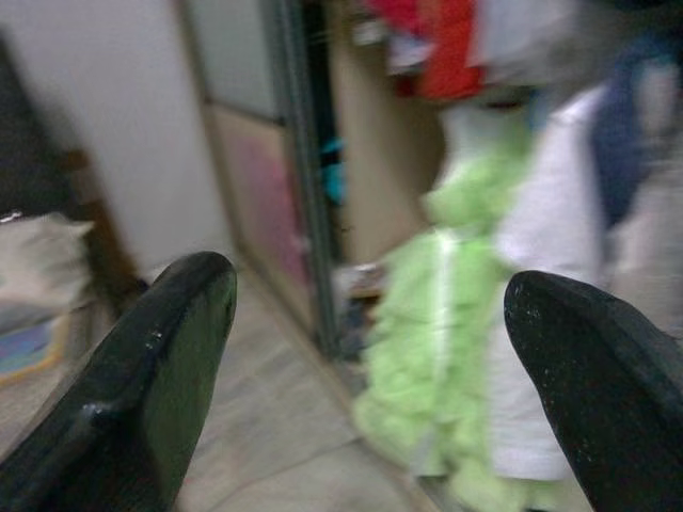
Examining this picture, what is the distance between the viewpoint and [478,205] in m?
0.622

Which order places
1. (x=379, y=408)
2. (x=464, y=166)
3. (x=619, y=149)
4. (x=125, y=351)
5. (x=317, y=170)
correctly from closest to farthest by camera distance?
1. (x=125, y=351)
2. (x=619, y=149)
3. (x=464, y=166)
4. (x=379, y=408)
5. (x=317, y=170)

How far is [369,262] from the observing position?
3.605 ft

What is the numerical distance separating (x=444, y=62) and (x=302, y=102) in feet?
1.373

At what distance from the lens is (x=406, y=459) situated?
76.2 centimetres

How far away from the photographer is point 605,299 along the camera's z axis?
7.8 cm

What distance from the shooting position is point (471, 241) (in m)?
0.664

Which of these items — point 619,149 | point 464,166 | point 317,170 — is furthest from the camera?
point 317,170

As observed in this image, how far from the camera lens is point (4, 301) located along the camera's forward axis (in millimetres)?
872

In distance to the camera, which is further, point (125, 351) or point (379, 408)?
point (379, 408)

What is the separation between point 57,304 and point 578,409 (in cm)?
106.4

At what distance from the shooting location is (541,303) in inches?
3.42

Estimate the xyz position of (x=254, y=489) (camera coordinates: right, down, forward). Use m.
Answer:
(-0.198, 0.509, 0.946)

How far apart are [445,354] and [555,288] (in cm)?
63.7

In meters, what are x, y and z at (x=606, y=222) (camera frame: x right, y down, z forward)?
(0.270, -0.035, 0.447)

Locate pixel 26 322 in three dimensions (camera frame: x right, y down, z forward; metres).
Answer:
(-0.668, 0.139, 0.906)

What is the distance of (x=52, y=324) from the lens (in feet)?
2.983

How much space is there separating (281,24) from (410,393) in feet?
2.356

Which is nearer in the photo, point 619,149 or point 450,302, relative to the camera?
point 619,149

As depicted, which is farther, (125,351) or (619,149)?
(619,149)

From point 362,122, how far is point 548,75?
560 mm

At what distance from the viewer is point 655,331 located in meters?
0.070

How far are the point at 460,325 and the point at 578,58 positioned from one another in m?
0.397
